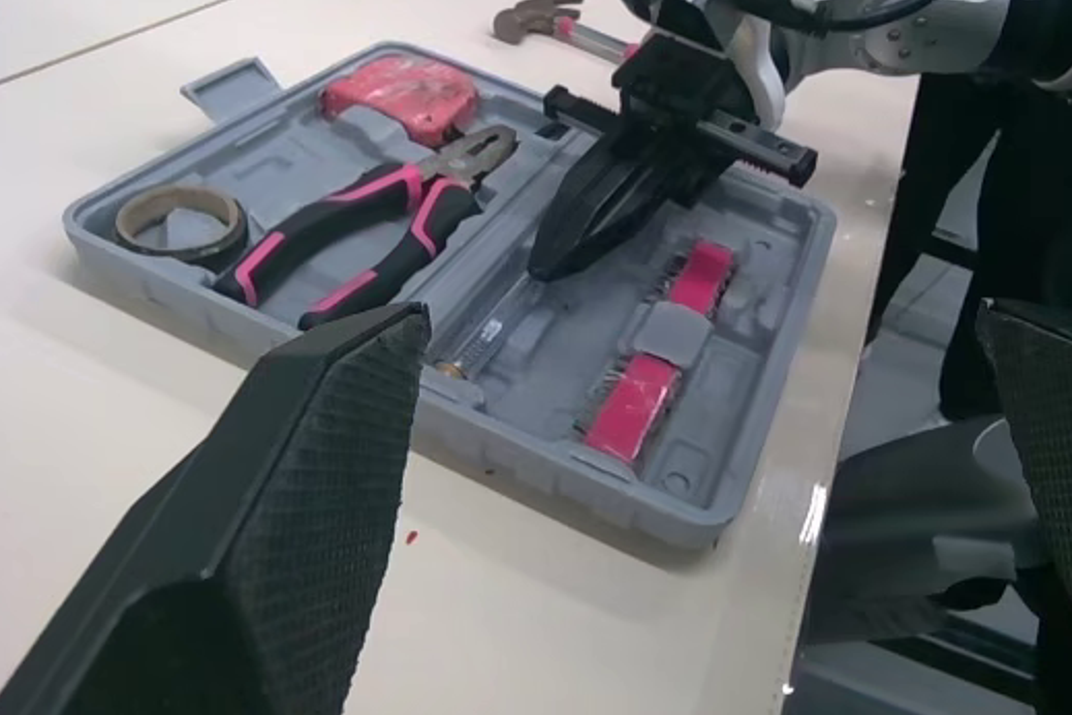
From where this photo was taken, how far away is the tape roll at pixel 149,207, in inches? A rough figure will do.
11 in
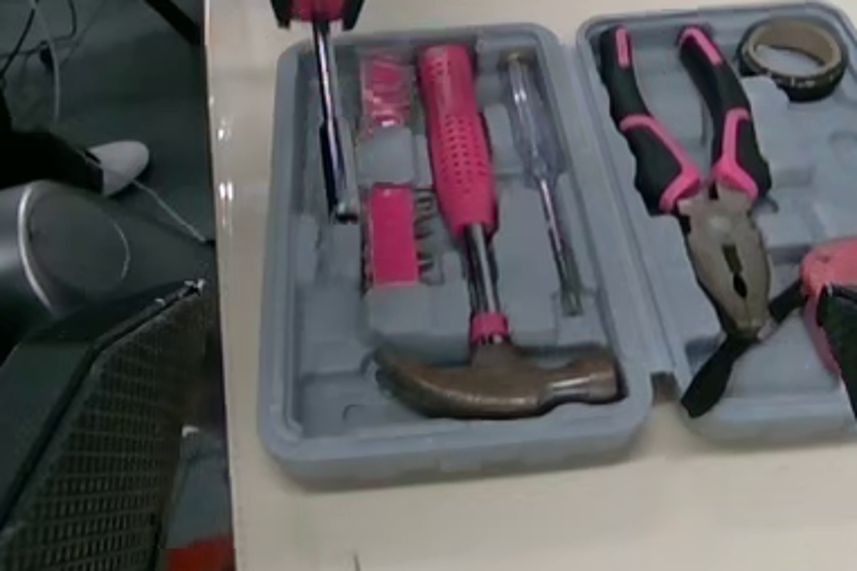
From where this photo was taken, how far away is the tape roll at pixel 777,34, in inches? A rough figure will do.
15 in
